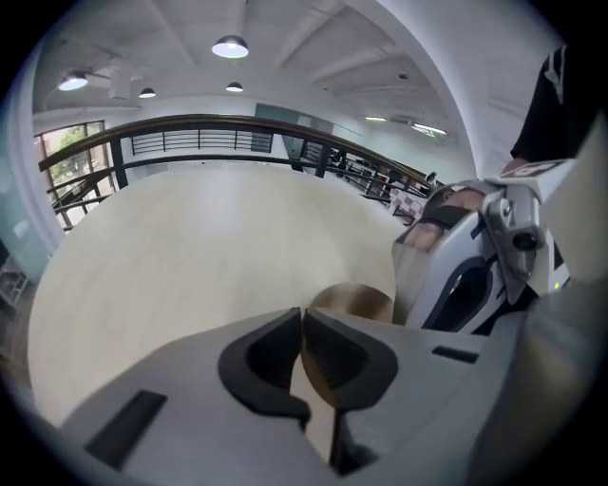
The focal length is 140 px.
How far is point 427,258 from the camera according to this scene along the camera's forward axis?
7.8 cm

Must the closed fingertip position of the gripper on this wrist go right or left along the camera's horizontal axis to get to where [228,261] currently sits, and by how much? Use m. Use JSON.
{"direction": "left", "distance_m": 0.112}

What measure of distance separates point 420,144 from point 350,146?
5.969 meters

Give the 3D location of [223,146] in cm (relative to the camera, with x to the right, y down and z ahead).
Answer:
(-314.0, -370.3, 471.1)

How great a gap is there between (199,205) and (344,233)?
1.096ft

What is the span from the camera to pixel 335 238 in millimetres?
294

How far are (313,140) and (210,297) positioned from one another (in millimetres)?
1000

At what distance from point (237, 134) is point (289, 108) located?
229.1 centimetres

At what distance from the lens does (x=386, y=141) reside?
521.5 cm

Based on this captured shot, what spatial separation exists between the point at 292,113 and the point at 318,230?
6.766 meters

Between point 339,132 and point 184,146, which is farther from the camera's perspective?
point 339,132

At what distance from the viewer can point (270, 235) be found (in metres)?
0.252

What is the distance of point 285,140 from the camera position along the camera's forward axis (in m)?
5.468

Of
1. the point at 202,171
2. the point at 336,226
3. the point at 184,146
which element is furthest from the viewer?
the point at 184,146

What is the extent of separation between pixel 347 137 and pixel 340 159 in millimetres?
2767

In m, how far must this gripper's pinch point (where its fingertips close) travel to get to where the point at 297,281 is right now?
0.083

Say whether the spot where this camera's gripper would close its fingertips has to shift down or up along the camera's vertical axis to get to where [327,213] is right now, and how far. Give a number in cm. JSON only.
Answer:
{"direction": "up", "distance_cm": 12.3}

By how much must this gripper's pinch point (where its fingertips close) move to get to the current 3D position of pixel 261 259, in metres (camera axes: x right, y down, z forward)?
(-0.068, -0.023, 0.095)

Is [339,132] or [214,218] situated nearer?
[214,218]

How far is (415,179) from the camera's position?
1445mm

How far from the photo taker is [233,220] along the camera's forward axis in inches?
10.27

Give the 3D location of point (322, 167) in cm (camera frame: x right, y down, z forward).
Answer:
(14.5, -51.2, 95.5)

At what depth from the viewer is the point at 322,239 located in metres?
0.279

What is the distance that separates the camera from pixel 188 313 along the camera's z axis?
4.74 inches

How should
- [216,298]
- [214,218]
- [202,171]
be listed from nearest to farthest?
[216,298], [214,218], [202,171]

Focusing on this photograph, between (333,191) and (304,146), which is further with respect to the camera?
(304,146)

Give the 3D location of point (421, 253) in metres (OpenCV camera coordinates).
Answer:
(0.086, 0.011, 0.085)
